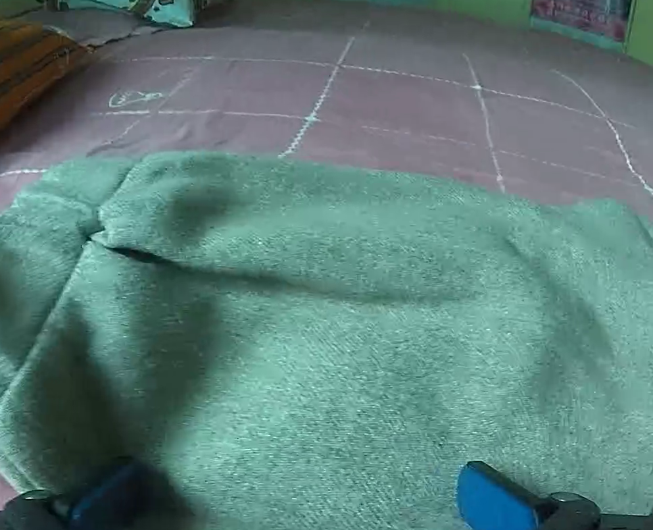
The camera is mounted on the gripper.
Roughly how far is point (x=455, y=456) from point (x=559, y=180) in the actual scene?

About 11.2 inches.

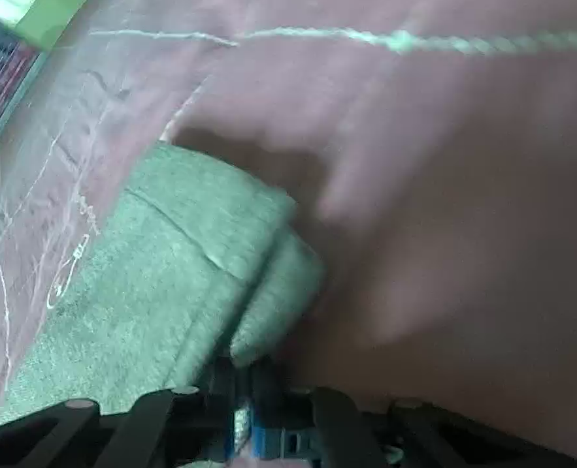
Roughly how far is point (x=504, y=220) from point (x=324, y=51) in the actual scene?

About 4.7 inches.

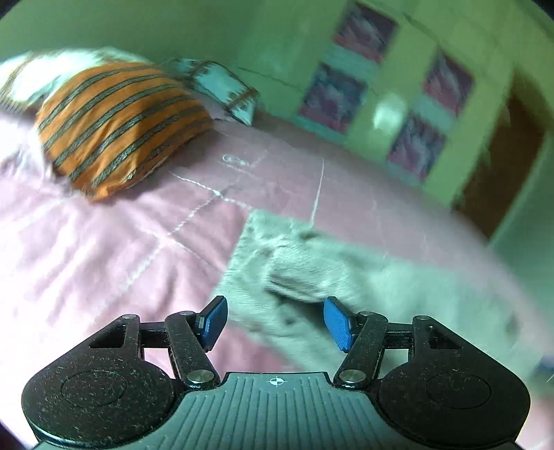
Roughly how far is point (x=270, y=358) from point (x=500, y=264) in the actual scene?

About 48.6 inches.

